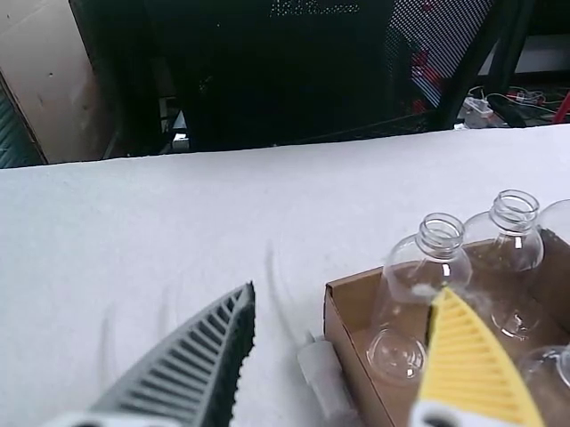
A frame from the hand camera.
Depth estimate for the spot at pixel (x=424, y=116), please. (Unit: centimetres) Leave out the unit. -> 63.6
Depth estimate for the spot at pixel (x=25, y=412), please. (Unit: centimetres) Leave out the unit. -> 26.4
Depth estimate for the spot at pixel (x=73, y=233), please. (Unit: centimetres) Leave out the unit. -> 39.2
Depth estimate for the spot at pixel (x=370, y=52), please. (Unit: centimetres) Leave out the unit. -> 55.4
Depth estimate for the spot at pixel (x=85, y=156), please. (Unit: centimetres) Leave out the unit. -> 107.4
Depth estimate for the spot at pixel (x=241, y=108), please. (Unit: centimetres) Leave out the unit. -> 60.8
